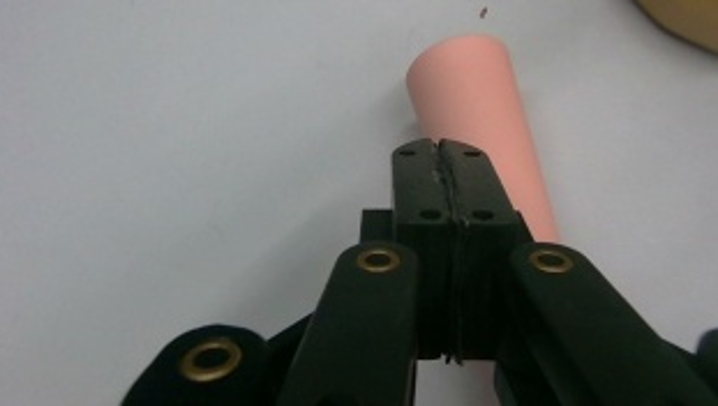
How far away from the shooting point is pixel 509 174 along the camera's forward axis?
117 millimetres

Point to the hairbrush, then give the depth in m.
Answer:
(483, 118), 0.122 m

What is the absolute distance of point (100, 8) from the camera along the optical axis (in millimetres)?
194

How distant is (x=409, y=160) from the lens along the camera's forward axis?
10.1 centimetres

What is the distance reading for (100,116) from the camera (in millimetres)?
176

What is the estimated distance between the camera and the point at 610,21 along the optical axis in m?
0.166

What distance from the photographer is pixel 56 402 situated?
0.142 meters

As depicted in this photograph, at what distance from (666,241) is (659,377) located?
0.102 m

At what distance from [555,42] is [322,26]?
0.081m

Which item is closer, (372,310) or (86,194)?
(372,310)

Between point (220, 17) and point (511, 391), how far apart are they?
0.164 meters

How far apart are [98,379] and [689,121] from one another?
0.626 ft

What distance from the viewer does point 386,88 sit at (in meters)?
0.167

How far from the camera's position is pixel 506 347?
7.9 cm

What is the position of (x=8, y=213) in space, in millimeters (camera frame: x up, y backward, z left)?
(-3, -166, 109)

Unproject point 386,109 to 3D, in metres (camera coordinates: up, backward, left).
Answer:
(0.031, -0.164, -0.009)

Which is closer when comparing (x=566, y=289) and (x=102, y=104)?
(x=566, y=289)
